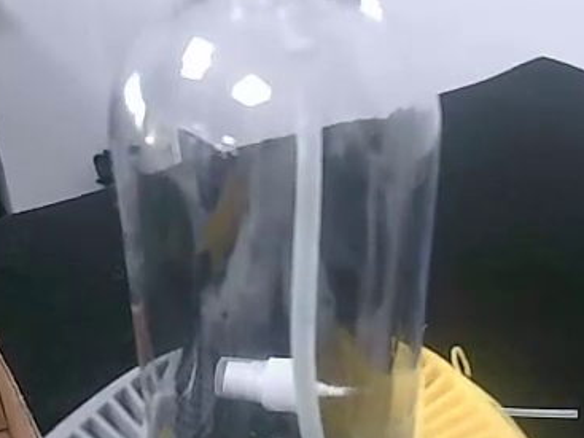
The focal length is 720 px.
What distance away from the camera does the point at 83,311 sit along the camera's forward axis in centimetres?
41.4

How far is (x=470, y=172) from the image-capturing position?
604 mm

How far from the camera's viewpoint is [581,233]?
19.69 inches

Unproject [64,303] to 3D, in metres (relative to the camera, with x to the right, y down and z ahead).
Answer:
(-0.133, 0.049, 0.421)

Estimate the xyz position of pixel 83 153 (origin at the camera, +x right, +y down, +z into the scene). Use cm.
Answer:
(-50.6, -15.8, 177.1)

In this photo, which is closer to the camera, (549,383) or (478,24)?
(549,383)

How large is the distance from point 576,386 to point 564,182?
0.26 m

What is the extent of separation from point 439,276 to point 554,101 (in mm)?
404

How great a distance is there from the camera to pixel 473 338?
1.284 feet

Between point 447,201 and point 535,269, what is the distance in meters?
0.11

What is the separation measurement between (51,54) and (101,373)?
1.45 m

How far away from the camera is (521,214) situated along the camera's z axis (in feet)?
1.74

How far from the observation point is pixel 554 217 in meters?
0.53

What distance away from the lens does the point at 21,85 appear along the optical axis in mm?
1662

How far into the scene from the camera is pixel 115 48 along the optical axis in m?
1.70

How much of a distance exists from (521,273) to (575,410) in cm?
13.0

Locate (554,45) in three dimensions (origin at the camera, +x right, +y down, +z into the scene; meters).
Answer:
(0.300, -0.198, 0.842)

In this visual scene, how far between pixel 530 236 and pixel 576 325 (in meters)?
0.11

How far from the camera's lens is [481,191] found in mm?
568
